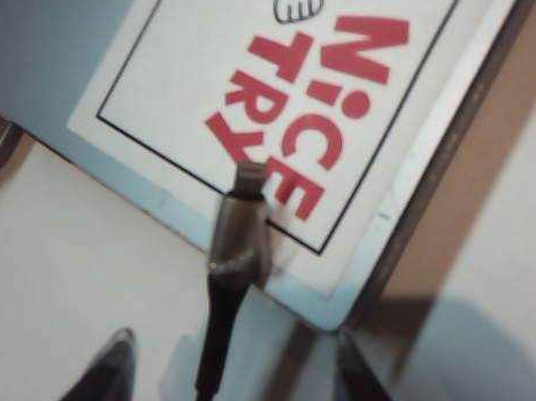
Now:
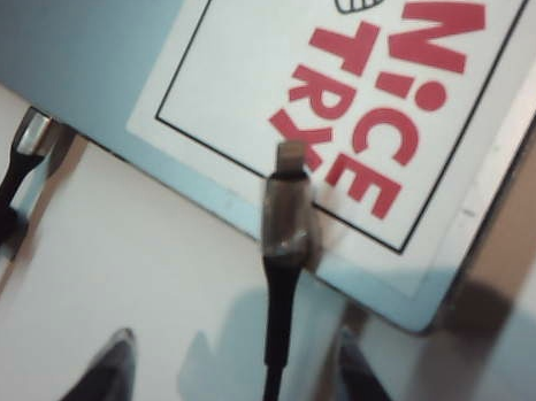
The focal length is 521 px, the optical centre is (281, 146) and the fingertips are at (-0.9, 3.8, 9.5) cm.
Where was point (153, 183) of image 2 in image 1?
[97, 182]
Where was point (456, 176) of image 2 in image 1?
[374, 181]
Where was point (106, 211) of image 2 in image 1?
[49, 210]
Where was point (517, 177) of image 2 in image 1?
[436, 180]
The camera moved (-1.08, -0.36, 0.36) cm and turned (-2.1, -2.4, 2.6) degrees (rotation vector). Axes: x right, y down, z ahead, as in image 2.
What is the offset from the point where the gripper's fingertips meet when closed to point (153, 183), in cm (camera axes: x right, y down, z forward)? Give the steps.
Match in image 1: (97, 182)
Lens distortion: small
With the camera's turn undone = (97, 182) rotated by (2.1, 2.4, -2.6) degrees = (123, 170)
Disparity in x = 123 - 153 = -30 px
Pixels from centre = 123 - 281 = -158 px
Depth = (focal length · move right - pixels from centre · move ahead) / disparity = (521 · (-1.08) - (-158) · 0.36) / (-30) = (-562.68 - (-56.88)) / (-30) = -505.8 / (-30) = 16.9 cm
Right of the camera = (x - centre x) · depth / focal length = (153 - 281) · 16.9 / 521 = -4.2 cm
Down from the camera = (y - centre y) · depth / focal length = (183 - 146) · 16.9 / 521 = 1.2 cm
Offset = (right, down, depth) - fingertips = (-4.2, 1.2, 16.9) - (-0.9, 3.8, 9.5) = (-3.3, -2.6, 7.4) cm
Is that point where the fingertips would close? no
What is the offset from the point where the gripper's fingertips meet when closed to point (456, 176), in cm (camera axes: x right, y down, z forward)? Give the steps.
Match in image 1: (374, 181)
Lens distortion: small
With the camera's turn undone = (374, 181) rotated by (2.1, 2.4, -2.6) degrees = (398, 157)
Disparity in x = 398 - 456 = -58 px
Pixels from centre = 398 - 281 = 117 px
Depth = (focal length · move right - pixels from centre · move ahead) / disparity = (521 · (-1.08) - 117 · 0.36) / (-58) = (-562.68 - 42.12) / (-58) = -604.8 / (-58) = 10.4 cm
Right of the camera = (x - centre x) · depth / focal length = (456 - 281) · 10.4 / 521 = 3.5 cm
Down from the camera = (y - centre y) · depth / focal length = (176 - 146) · 10.4 / 521 = 0.6 cm
Offset = (right, down, depth) - fingertips = (3.5, 0.6, 10.4) - (-0.9, 3.8, 9.5) = (4.4, -3.2, 0.9) cm
Is that point where the fingertips would close? no
